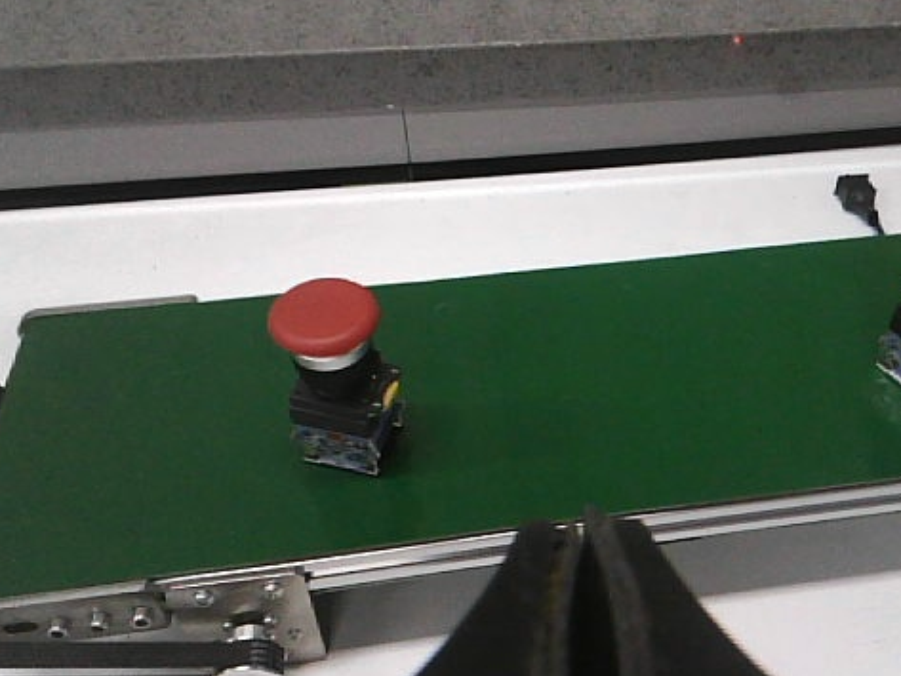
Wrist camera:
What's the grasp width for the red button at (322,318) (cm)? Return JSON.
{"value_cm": 3.8}
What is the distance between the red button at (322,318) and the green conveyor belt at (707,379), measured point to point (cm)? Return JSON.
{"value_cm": 17.1}
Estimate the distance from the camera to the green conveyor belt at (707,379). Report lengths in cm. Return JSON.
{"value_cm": 41.2}
